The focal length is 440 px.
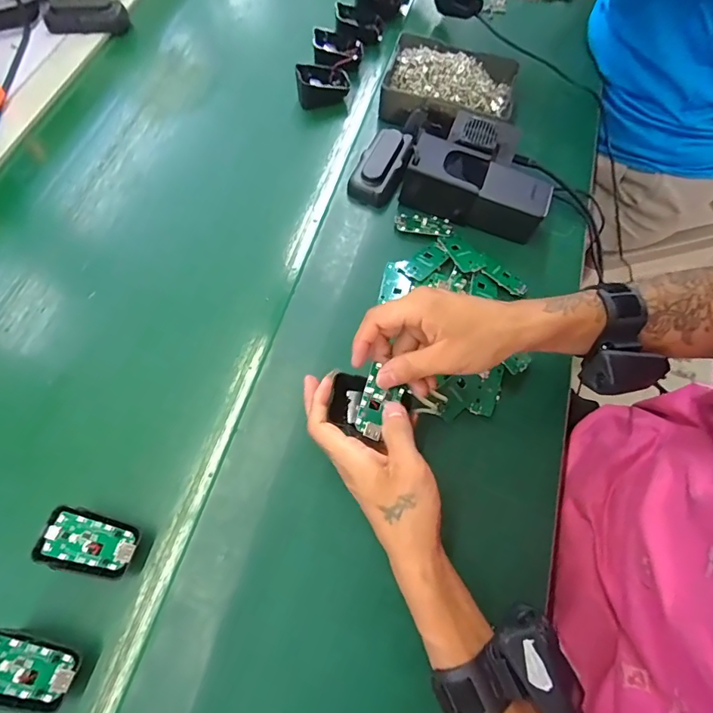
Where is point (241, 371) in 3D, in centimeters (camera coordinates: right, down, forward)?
(-11.4, 1.5, 43.8)

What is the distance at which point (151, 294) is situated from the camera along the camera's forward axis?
2.208 ft

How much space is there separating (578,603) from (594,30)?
763 mm

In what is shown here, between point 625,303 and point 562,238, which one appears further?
point 562,238

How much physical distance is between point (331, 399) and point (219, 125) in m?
0.438

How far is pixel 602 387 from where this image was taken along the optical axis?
0.342m

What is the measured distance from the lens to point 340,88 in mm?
574

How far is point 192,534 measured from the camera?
1.225 ft

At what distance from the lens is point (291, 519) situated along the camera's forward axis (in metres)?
0.387

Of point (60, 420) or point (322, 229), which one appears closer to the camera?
point (322, 229)

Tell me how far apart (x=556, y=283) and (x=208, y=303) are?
1.649ft

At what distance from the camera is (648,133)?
25.13 inches

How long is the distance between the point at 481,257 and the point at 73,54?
0.642 m

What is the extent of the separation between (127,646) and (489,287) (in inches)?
18.06

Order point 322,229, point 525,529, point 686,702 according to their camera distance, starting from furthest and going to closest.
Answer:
1. point 322,229
2. point 525,529
3. point 686,702

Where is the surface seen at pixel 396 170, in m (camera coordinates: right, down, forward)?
(0.046, -0.216, 0.514)

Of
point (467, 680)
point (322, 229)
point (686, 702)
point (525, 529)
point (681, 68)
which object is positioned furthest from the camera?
point (681, 68)

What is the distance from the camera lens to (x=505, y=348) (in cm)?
33.3

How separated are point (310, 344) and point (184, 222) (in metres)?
0.291

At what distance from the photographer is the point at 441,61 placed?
1.792 ft

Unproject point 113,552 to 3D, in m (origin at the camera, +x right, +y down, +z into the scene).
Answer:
(-0.194, 0.156, 0.353)

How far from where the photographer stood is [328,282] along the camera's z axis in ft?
1.576

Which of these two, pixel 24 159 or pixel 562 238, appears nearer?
pixel 562 238
